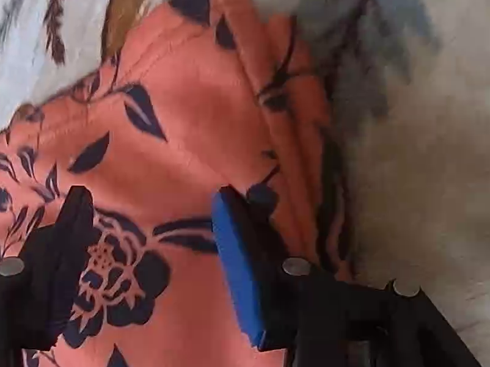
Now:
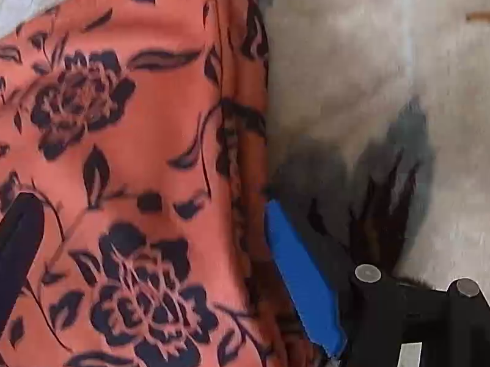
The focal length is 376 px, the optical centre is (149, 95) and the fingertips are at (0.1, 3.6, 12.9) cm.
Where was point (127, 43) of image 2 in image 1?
[143, 197]
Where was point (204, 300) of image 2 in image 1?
out of view
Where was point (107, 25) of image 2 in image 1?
[108, 161]
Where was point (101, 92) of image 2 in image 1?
[121, 263]
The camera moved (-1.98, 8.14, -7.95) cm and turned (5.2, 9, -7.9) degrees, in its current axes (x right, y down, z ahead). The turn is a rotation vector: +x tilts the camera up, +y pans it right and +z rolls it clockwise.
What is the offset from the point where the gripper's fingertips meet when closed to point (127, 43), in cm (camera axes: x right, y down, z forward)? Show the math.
Match in image 1: (143, 197)
Lens distortion: small
With the camera's turn undone = (143, 197) rotated by (-5.2, -9, 7.9) degrees = (65, 231)
Parallax in y = 231 - 43 = 188 px
Pixels from centre = 231 - 95 = 136 px
Depth = (focal length * move down - pixels from centre * move ahead) / parallax = (376 * 8.14 - 136 * (-7.95)) / 188 = (3060.64 - (-1081.2)) / 188 = 4141.84 / 188 = 22.0 cm
Right of the camera = (x - centre x) * depth / focal length = (127 - 149) * 22.0 / 376 = -1.3 cm
Down from the camera = (y - centre y) * depth / focal length = (43 - 95) * 22.0 / 376 = -3.0 cm
Offset = (right, down, depth) - fingertips = (-1.3, -3.0, 22.0) - (0.1, 3.6, 12.9) = (-1.4, -6.6, 9.1) cm
If I closed now, would that point be between the fingertips? no
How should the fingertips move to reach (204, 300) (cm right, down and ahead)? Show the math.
Match in image 1: out of view, so can't triangulate
Depth by eye ~ 12.0 cm
Right of the camera ~ 2.0 cm
Down from the camera ~ 7.4 cm
Offset = (right, down, depth) - fingertips = (2.0, 7.4, 12.0) - (0.1, 3.6, 12.9) = (1.9, 3.8, -0.9) cm
If I closed now, would that point be between the fingertips? no
